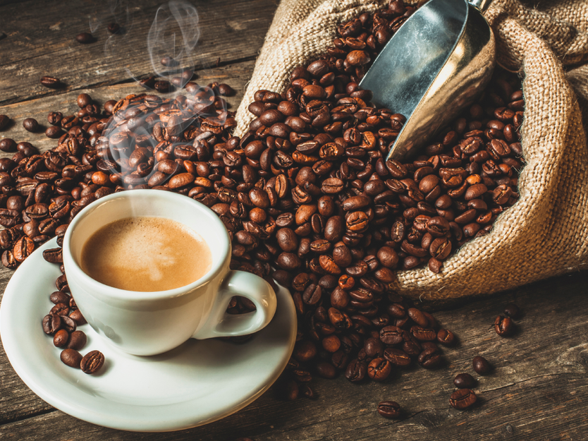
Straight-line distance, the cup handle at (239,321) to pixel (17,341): ten centimetres.
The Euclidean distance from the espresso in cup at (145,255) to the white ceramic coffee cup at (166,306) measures four centimetres.
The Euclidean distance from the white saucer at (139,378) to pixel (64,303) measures five centimetres.
